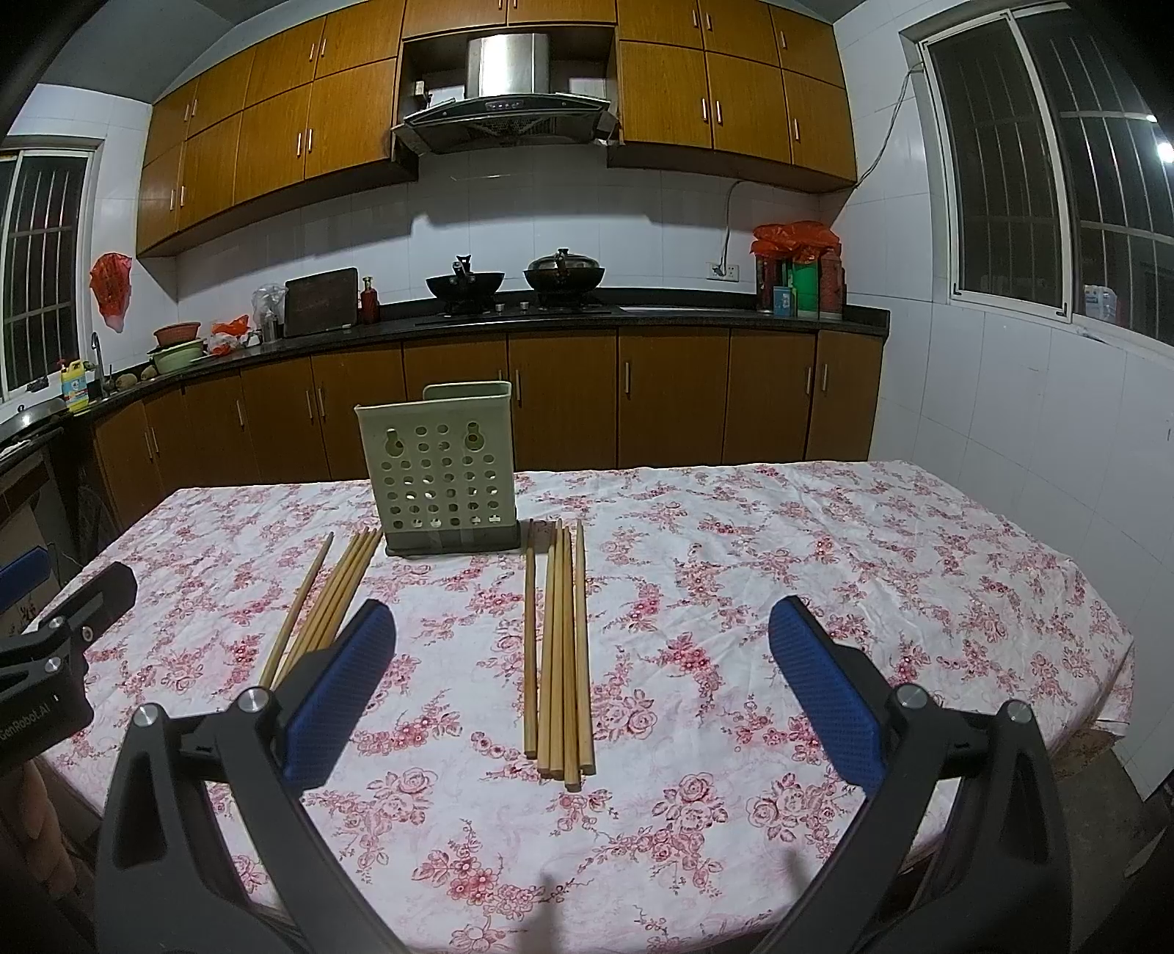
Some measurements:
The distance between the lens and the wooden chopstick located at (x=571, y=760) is 21.0 cm.
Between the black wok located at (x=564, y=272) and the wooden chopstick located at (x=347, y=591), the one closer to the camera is the wooden chopstick.
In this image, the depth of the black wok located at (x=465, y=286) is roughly 156.3 cm.
